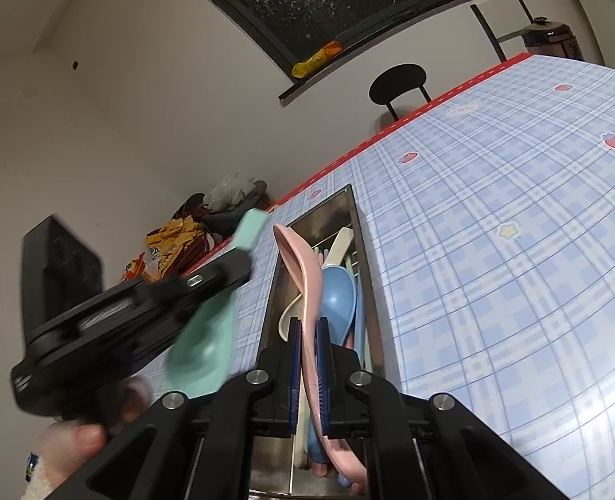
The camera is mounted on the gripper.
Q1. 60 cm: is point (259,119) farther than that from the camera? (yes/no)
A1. yes

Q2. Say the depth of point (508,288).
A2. Its depth is about 13.2 cm.

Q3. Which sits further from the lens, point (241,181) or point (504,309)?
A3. Point (241,181) is farther.

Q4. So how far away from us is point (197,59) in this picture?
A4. 96.8 cm, roughly.

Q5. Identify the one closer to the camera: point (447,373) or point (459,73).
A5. Point (447,373) is closer to the camera.

